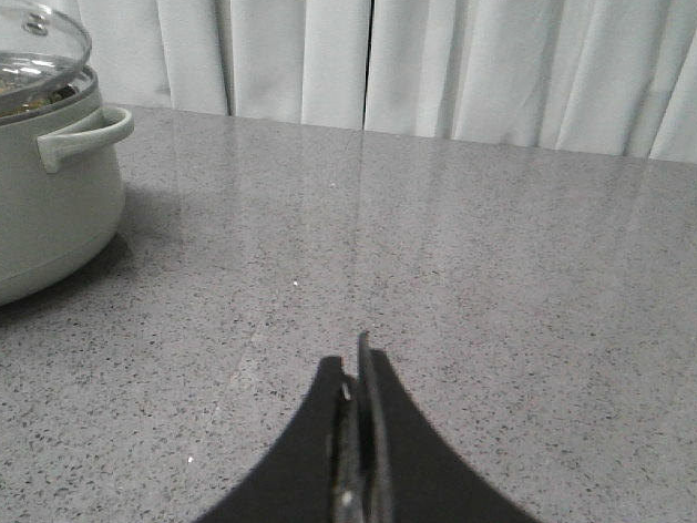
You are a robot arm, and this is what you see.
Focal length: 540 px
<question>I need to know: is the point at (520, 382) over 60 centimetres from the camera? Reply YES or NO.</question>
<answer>NO</answer>
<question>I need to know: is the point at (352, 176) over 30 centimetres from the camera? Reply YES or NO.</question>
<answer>YES</answer>
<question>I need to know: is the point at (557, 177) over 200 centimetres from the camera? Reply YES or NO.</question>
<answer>NO</answer>
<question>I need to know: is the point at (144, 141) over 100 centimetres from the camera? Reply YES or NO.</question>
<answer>NO</answer>
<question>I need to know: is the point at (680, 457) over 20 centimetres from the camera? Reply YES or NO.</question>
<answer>YES</answer>
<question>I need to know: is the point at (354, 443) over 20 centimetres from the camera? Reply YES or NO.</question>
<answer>NO</answer>
